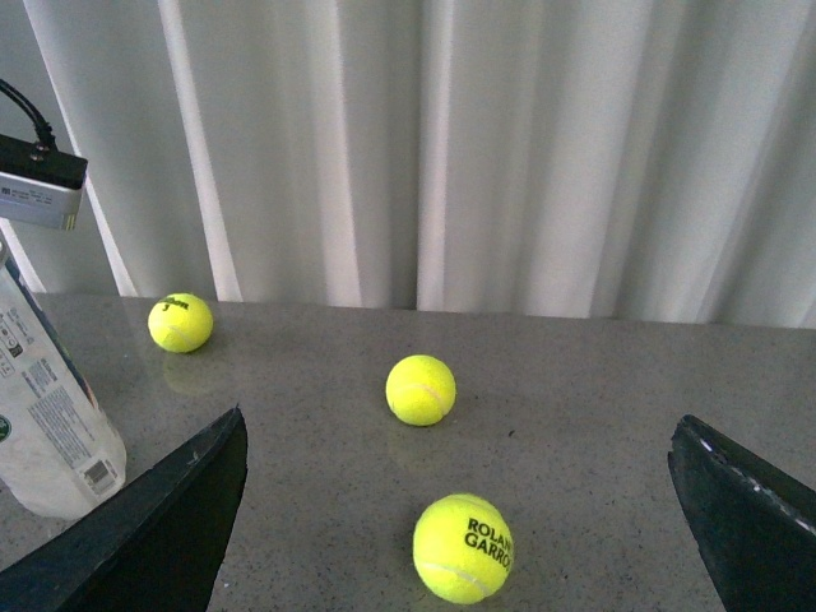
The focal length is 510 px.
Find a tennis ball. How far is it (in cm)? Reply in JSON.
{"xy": [463, 542], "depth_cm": 32.0}
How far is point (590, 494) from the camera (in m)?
0.431
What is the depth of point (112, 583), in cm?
6.2
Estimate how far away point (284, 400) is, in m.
0.534
